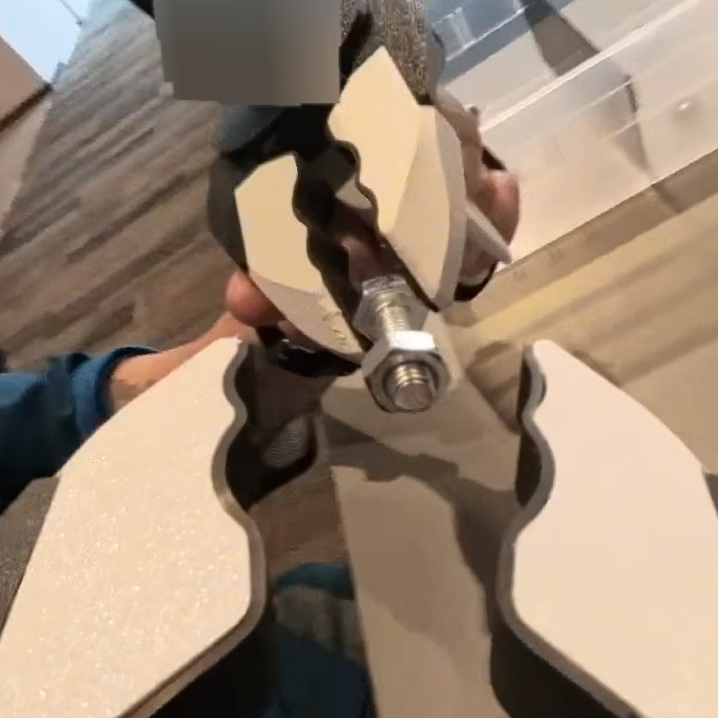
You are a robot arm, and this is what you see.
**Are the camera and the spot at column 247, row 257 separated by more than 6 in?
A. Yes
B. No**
A.

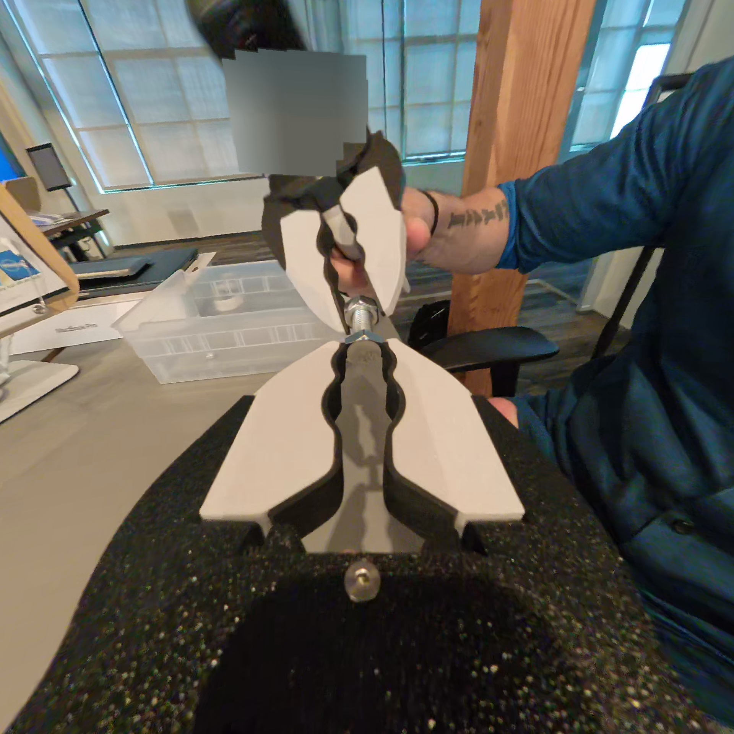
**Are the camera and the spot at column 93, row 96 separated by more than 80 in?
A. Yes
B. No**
A.

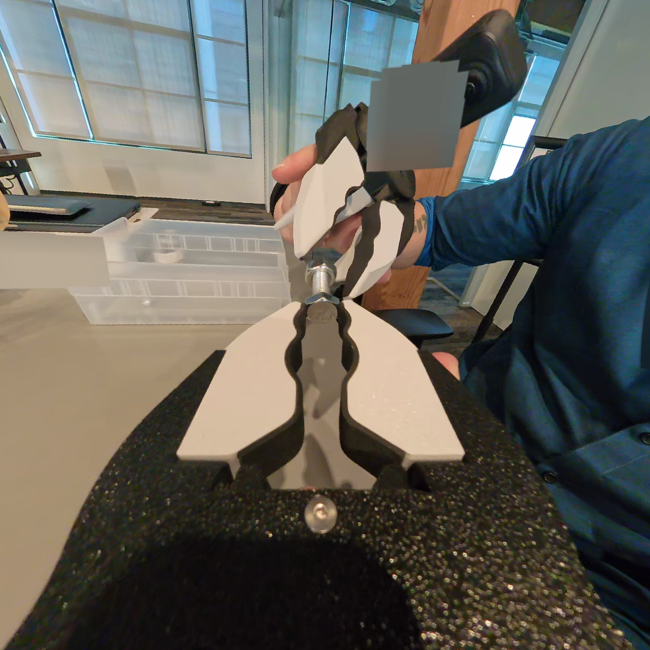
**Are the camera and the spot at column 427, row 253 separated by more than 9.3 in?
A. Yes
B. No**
A.

